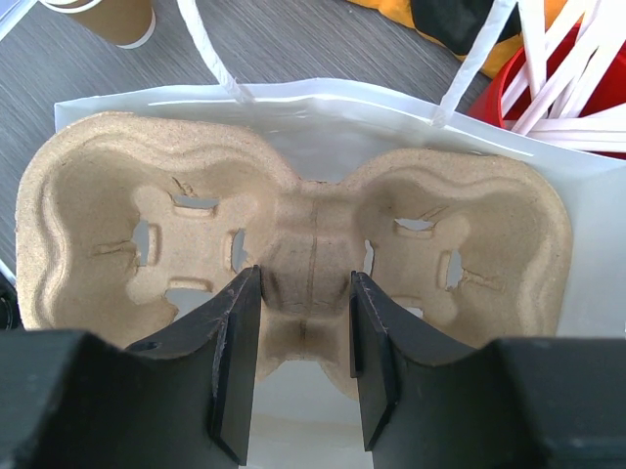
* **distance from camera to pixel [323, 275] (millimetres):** 144
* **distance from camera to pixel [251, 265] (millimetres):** 159
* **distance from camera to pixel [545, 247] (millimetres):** 150
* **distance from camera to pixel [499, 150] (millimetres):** 144
